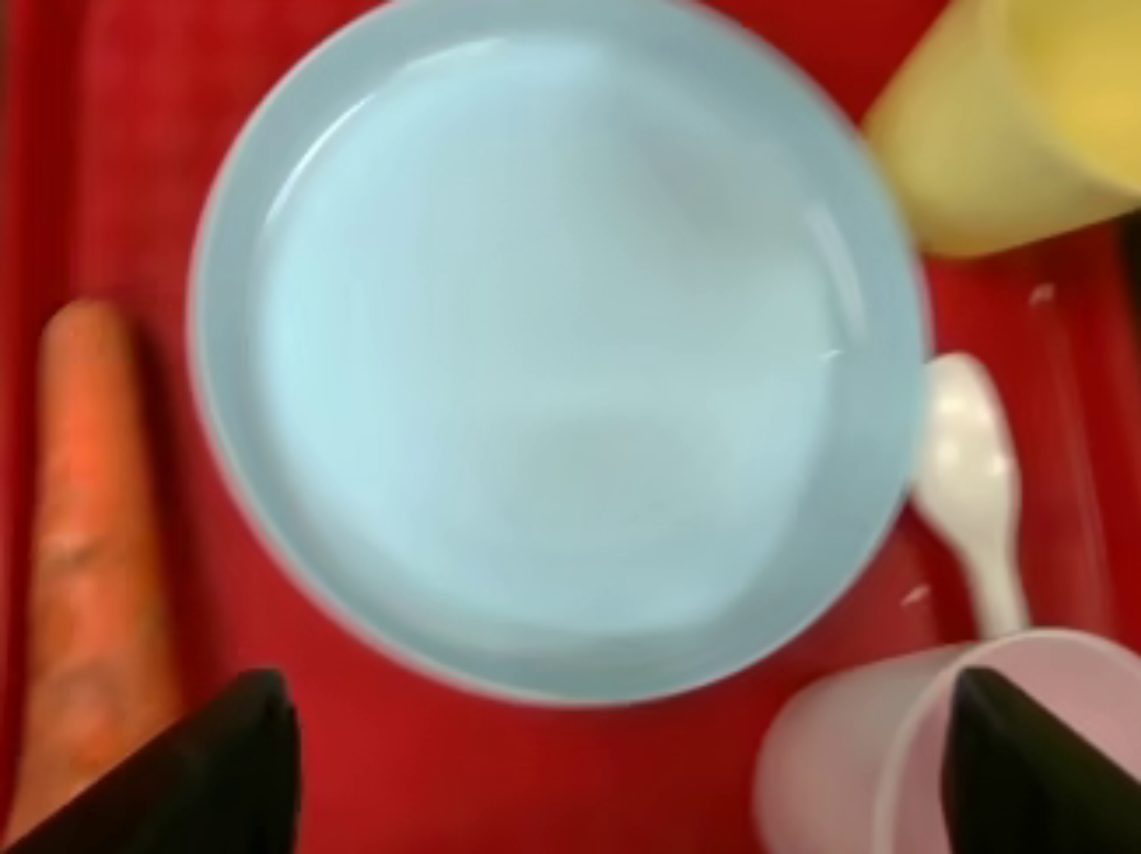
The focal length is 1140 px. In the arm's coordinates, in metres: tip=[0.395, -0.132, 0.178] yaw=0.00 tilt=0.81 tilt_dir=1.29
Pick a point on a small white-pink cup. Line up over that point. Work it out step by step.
Small white-pink cup: pixel (852, 824)
Spot straight below the gripper: (404, 700)
Error right in the image ≈ 0.077 m
Error up in the image ≈ -0.021 m
Image right, in the arm's axes = (cos(yaw), sin(yaw)) = (cos(0.00), sin(0.00)) = (1.000, 0.000)
Image up, in the arm's axes = (-sin(yaw), cos(yaw)) = (0.000, 1.000)
Move = error right * image right + error up * image up = 0.077 * (1.000, 0.000) + (-0.021) * (0.000, 1.000) = (0.077, -0.021) m
Goal = tip + move = (0.395, -0.132) + (0.077, -0.021) = (0.472, -0.153) m
Length of the move = sqrt(0.077^2 + (-0.021)^2) = 0.080 m
Lined up before the move (within 0.02 m)? 0.080 >= 0.02, so no
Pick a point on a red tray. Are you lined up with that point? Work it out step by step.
Red tray: pixel (516, 827)
Spot straight below the gripper: (404, 700)
Error right in the image ≈ 0.028 m
Error up in the image ≈ -0.028 m
Image right, in the arm's axes = (cos(yaw), sin(yaw)) = (cos(0.00), sin(0.00)) = (1.000, 0.000)
Image up, in the arm's axes = (-sin(yaw), cos(yaw)) = (0.000, 1.000)
Move = error right * image right + error up * image up = 0.028 * (1.000, 0.000) + (-0.028) * (0.000, 1.000) = (0.028, -0.028) m
Goal = tip + move = (0.395, -0.132) + (0.028, -0.028) = (0.423, -0.160) m
Length of the move = sqrt(0.028^2 + (-0.028)^2) = 0.040 m
Lined up (within 0.02 m)? 0.040 >= 0.02, so no
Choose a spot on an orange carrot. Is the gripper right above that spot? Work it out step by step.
Orange carrot: pixel (96, 666)
Spot straight below the gripper: (404, 700)
Error right in the image ≈ -0.063 m
Error up in the image ≈ 0.006 m
Image right, in the arm's axes = (cos(yaw), sin(yaw)) = (cos(0.00), sin(0.00)) = (1.000, 0.000)
Image up, in the arm's axes = (-sin(yaw), cos(yaw)) = (0.000, 1.000)
Move = error right * image right + error up * image up = -0.063 * (1.000, 0.000) + 0.006 * (0.000, 1.000) = (-0.063, 0.006) m
Goal = tip + move = (0.395, -0.132) + (-0.063, 0.006) = (0.332, -0.126) m
Length of the move = sqrt((-0.063)^2 + 0.006^2) = 0.063 m
Lined up (within 0.02 m)? 0.063 >= 0.02, so no
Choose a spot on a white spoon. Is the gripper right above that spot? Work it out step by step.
White spoon: pixel (967, 463)
Spot straight below the gripper: (404, 700)
Error right in the image ≈ 0.145 m
Error up in the image ≈ 0.062 m
Image right, in the arm's axes = (cos(yaw), sin(yaw)) = (cos(0.00), sin(0.00)) = (1.000, 0.000)
Image up, in the arm's axes = (-sin(yaw), cos(yaw)) = (0.000, 1.000)
Move = error right * image right + error up * image up = 0.145 * (1.000, 0.000) + 0.062 * (0.000, 1.000) = (0.145, 0.062) m
Goal = tip + move = (0.395, -0.132) + (0.145, 0.062) = (0.540, -0.070) m
Length of the move = sqrt(0.145^2 + 0.062^2) = 0.158 m
Lined up (within 0.02 m)? 0.158 >= 0.02, so no
